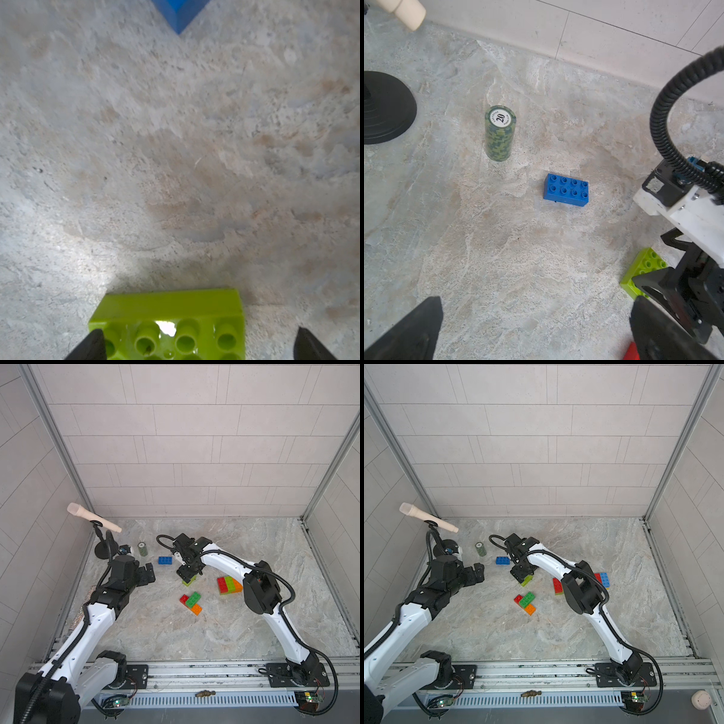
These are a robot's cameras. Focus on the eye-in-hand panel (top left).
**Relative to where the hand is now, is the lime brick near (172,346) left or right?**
left

